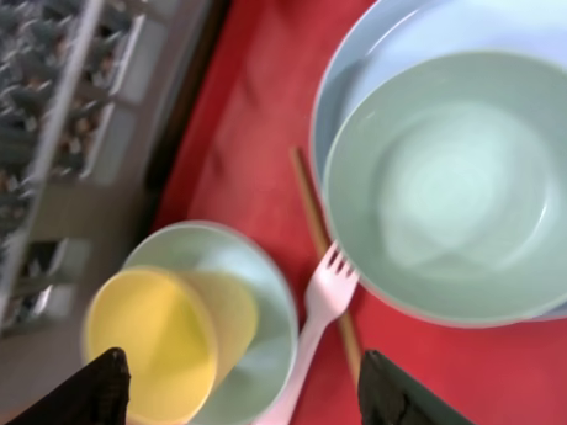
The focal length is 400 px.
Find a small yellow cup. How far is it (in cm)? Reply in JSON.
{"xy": [146, 313], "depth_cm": 20.0}
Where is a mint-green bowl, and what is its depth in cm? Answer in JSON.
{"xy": [481, 180], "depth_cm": 21.0}
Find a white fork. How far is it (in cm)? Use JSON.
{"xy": [335, 279], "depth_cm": 23.2}
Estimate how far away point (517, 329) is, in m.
0.208
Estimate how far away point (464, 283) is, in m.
0.205
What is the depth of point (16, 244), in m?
0.209
